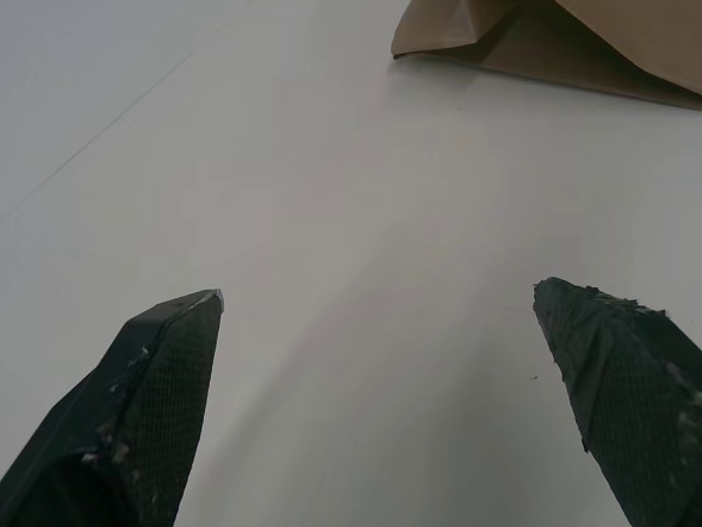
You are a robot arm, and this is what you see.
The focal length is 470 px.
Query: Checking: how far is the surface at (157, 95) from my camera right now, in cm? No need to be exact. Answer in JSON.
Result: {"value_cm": 30}
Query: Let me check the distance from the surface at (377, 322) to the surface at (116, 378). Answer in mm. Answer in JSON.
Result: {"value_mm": 119}
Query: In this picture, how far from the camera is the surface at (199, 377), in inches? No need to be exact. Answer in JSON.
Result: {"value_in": 3}
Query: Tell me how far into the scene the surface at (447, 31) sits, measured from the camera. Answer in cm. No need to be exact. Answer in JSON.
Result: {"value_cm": 23}
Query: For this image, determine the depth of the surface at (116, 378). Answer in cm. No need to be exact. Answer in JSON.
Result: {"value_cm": 6}
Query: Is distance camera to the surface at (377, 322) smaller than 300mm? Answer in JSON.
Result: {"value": true}
